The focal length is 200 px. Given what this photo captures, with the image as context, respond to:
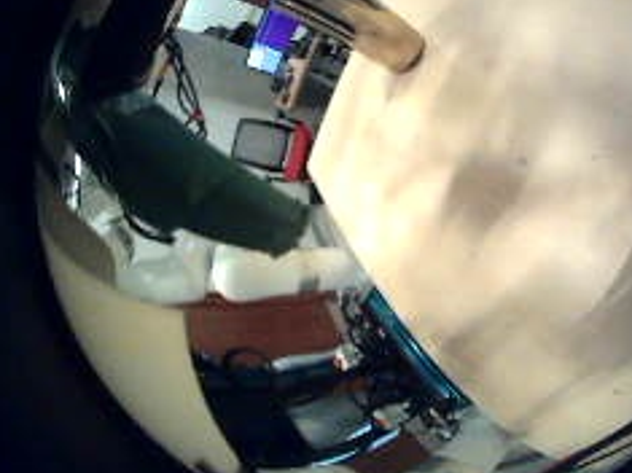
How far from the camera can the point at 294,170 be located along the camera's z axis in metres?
1.77

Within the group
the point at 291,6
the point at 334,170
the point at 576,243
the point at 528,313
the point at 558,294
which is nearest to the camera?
the point at 576,243

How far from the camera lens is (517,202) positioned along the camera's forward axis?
141 millimetres

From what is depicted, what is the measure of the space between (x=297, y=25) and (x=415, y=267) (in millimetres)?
2077

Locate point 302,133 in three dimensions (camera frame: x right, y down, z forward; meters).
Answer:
(-0.163, -0.865, 1.652)

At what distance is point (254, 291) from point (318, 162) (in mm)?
437

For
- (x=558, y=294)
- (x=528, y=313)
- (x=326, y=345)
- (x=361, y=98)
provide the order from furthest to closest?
(x=326, y=345)
(x=361, y=98)
(x=528, y=313)
(x=558, y=294)

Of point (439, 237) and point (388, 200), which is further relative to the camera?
point (388, 200)

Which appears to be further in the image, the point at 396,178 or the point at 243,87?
the point at 243,87

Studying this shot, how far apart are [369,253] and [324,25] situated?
41.8 centimetres

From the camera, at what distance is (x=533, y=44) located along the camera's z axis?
61 millimetres

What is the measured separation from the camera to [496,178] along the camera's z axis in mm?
160

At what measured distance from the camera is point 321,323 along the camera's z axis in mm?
1746

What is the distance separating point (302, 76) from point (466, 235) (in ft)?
4.24

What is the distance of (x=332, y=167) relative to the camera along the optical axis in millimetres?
554

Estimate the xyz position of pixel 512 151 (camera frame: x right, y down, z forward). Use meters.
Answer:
(0.209, -0.079, 0.134)

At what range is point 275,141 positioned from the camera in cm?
182.4

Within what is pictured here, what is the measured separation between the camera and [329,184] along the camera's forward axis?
1.863 feet

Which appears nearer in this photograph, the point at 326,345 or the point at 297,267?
the point at 297,267

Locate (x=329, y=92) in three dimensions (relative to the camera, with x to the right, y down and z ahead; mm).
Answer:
(42, -1642, 2012)

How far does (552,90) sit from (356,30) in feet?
1.00

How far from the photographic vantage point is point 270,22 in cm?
117.3

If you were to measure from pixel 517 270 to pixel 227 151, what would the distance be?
2379mm
